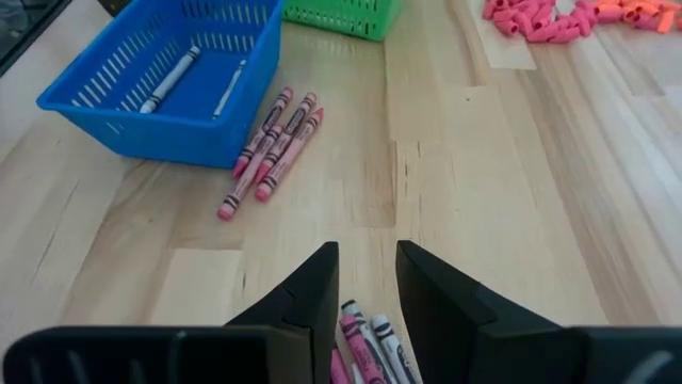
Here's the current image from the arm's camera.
1. To remove the part of the blue basket at (98, 94) from the shot by discarding one half, right or left, which half goes?
A) right
B) left
B
2. Taking x to grow rightward, would the offset dx = x_centre - x_object for the blue basket at (98, 94) be positive or negative?
A) negative
B) positive
B
